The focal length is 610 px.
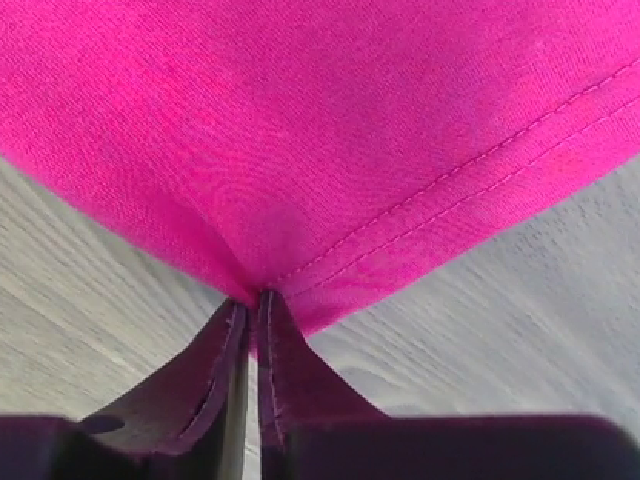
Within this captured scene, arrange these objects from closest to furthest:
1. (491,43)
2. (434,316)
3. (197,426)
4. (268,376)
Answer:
(197,426) < (268,376) < (491,43) < (434,316)

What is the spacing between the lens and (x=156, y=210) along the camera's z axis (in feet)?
0.427

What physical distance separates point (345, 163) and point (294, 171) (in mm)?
11

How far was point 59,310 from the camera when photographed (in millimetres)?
149

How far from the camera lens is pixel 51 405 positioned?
0.172 meters

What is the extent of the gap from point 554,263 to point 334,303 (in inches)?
2.14

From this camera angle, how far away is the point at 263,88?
11.6cm

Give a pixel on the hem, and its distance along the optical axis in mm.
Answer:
(457, 196), 135 mm

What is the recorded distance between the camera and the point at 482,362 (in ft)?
0.572

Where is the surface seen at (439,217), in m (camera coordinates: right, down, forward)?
(0.026, -0.005, 0.138)

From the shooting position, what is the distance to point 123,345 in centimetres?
15.9

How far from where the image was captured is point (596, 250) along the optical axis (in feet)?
0.493

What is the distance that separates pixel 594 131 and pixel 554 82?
1.4 centimetres

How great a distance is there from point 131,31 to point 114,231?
1.84 inches

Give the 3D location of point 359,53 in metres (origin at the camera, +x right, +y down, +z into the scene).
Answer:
(0.007, -0.035, 0.113)

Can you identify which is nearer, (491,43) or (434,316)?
(491,43)

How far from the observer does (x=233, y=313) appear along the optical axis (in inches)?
4.95

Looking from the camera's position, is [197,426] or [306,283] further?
[306,283]
